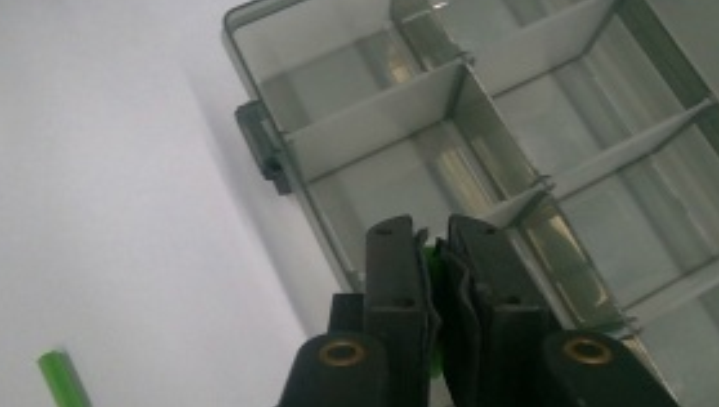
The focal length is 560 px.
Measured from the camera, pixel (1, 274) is 204 mm away.
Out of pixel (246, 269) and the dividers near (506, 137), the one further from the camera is pixel (246, 269).
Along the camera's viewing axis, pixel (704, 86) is 176 mm out.
